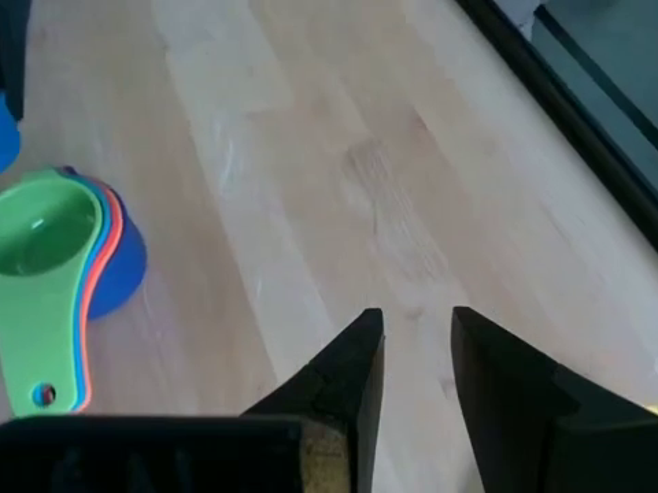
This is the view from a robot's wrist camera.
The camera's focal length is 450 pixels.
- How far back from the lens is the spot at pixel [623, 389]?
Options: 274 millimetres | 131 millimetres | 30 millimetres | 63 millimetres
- 274 millimetres
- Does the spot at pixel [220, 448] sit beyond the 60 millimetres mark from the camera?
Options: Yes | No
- No
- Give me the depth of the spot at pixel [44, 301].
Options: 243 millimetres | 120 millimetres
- 243 millimetres
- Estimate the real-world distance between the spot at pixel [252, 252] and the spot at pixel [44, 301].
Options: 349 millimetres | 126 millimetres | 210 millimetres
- 126 millimetres
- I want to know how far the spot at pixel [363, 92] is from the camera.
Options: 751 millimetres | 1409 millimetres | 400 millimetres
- 400 millimetres
